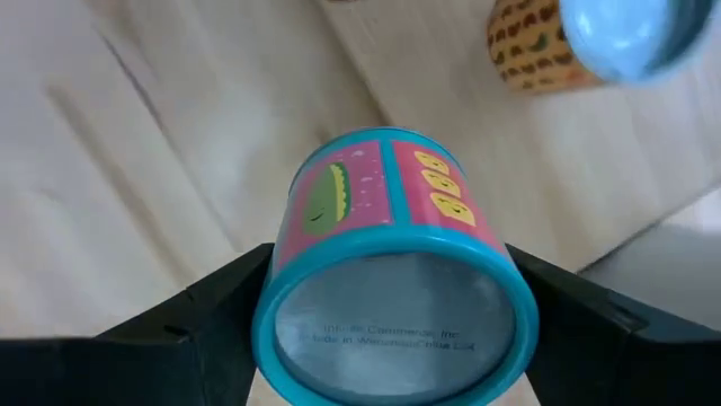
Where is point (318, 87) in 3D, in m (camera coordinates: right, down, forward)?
(-0.024, -0.073, 0.229)

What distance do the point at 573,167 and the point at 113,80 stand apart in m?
0.275

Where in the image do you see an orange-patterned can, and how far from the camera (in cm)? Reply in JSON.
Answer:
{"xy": [530, 51], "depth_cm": 16.1}

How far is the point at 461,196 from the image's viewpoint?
0.280 ft

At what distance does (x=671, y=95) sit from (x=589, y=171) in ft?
0.205

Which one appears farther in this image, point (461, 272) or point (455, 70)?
point (455, 70)

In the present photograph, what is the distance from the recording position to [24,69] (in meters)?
0.213

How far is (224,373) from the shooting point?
0.239ft

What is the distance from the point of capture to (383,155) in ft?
0.305

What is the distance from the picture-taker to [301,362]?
89 millimetres

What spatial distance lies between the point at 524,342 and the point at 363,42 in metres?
0.160

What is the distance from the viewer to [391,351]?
0.089m

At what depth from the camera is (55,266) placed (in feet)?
0.763

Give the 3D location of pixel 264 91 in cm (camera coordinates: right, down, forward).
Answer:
(-5.7, -7.0, 22.7)

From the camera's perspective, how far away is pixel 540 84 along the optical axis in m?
0.175

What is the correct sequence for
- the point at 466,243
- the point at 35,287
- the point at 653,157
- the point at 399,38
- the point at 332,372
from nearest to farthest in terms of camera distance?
the point at 466,243, the point at 332,372, the point at 399,38, the point at 653,157, the point at 35,287

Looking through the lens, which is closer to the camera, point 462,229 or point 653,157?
point 462,229

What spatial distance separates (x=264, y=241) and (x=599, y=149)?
0.690 feet
